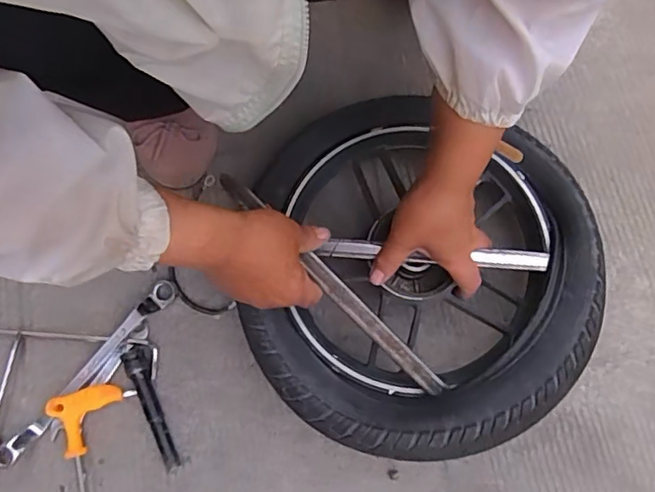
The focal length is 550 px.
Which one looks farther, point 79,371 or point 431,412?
point 79,371

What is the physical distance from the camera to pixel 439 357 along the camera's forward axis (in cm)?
57.3

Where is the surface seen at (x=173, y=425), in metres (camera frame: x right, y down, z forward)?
(-0.154, 0.179, 0.549)

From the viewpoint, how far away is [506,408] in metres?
0.453

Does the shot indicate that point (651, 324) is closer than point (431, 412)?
No

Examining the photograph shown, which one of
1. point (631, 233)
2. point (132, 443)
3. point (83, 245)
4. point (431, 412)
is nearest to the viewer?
point (83, 245)

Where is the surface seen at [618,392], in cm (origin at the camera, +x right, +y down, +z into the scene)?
(29.5, 14.8, 55.1)

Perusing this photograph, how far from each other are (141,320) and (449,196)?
33.5 centimetres

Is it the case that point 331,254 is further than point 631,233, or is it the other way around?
point 631,233

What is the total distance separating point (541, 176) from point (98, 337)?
47.7 cm

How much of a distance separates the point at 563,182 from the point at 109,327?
1.575 ft

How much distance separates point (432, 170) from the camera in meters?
0.430

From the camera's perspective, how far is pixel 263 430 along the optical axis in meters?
0.546

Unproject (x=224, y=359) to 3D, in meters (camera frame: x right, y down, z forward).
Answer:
(-0.106, 0.116, 0.565)

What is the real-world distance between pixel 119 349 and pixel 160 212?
0.281 m

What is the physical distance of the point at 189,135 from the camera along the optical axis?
1.922 feet

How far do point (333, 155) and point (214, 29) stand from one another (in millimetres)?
284

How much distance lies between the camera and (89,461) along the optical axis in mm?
538

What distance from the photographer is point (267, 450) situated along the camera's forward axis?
541mm

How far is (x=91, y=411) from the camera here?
21.49 inches

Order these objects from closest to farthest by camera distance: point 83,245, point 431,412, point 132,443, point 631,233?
point 83,245 → point 431,412 → point 132,443 → point 631,233

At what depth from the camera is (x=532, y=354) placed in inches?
18.56

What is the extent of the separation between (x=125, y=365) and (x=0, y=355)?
0.453 feet
